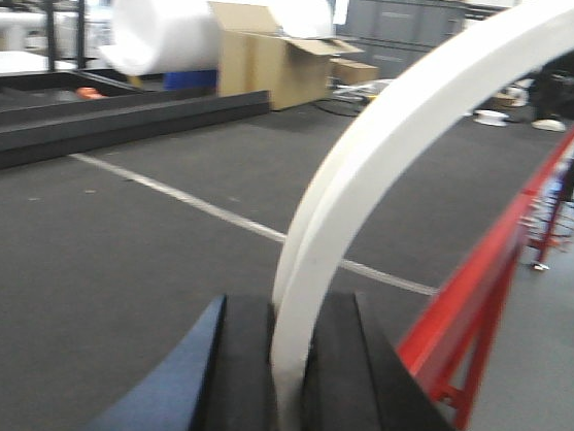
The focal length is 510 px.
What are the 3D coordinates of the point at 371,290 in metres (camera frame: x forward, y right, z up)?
(0.764, 0.124, -0.110)

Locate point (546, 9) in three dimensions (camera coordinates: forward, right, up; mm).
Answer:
(86, 44, 35)

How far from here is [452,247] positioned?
0.92 meters

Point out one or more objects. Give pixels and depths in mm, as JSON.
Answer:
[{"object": "white foam roll", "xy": [179, 24], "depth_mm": 1765}, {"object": "white curved PVC pipe", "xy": [374, 154], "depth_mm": 89}, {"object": "cardboard box", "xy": [266, 60], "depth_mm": 1686}]

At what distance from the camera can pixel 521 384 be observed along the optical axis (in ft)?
5.75

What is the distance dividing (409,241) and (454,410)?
867 millimetres

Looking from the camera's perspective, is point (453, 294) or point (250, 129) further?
point (250, 129)

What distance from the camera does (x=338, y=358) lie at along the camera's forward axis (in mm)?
95

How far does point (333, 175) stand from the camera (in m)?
0.10

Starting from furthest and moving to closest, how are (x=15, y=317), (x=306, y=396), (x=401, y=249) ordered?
(x=401, y=249), (x=15, y=317), (x=306, y=396)

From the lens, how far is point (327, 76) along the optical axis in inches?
78.18

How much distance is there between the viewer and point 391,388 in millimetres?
86

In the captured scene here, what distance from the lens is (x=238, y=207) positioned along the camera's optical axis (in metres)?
0.99

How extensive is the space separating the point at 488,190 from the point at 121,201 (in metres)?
0.82

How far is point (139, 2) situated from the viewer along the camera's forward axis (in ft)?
5.83

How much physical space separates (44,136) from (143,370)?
742mm

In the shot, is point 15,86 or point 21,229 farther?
point 15,86

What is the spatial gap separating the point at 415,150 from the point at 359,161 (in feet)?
0.03
